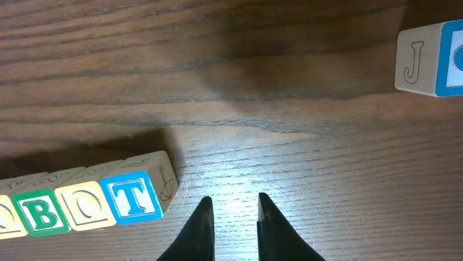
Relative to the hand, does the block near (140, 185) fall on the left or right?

left

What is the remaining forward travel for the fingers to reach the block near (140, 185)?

about 3.1 centimetres

